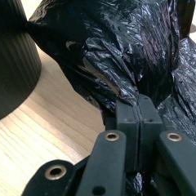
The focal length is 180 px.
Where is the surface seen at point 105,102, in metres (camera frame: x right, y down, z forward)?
(0.005, 0.003, 0.108)

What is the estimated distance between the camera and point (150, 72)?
0.402 feet

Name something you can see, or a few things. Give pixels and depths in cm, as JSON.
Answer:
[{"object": "bag", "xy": [136, 53], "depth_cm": 10.7}]

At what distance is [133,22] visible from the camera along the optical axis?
12.0cm

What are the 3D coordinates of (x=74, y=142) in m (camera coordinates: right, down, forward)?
(-0.026, 0.051, 0.205)

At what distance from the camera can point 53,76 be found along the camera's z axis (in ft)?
0.898

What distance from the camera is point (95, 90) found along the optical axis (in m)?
0.114

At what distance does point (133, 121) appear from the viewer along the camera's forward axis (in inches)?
3.06

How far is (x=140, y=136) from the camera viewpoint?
7.7 cm

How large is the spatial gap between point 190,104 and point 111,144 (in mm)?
103

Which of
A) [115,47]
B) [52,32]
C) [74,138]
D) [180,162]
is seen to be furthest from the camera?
[74,138]

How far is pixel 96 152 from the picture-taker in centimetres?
6.2

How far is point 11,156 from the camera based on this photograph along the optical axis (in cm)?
20.1

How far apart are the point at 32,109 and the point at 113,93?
166 mm

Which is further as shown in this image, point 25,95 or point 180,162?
point 25,95

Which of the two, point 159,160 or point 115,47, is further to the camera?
point 115,47

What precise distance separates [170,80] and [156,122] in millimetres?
83
